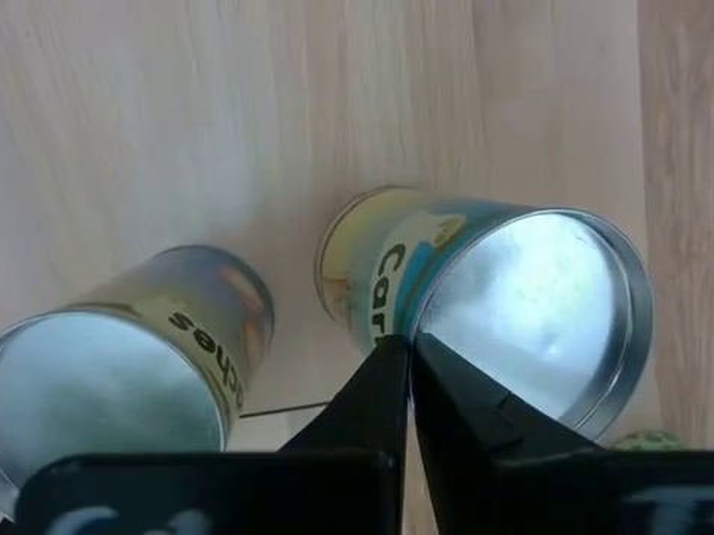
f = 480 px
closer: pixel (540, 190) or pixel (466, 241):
pixel (466, 241)
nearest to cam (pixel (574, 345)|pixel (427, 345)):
pixel (427, 345)
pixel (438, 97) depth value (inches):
8
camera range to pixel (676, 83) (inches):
10
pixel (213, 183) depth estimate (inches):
8
